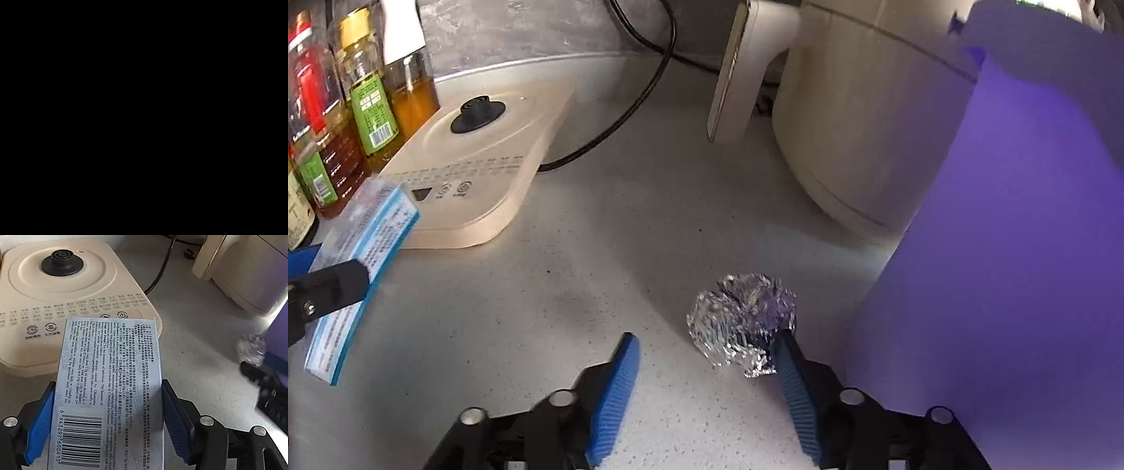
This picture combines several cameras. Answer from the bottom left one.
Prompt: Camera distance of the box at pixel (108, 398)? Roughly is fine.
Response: 104 millimeters

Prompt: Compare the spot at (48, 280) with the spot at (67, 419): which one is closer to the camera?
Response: The spot at (67, 419)

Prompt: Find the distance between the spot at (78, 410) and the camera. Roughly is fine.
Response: 97 millimeters

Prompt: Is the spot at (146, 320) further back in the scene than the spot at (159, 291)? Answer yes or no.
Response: No

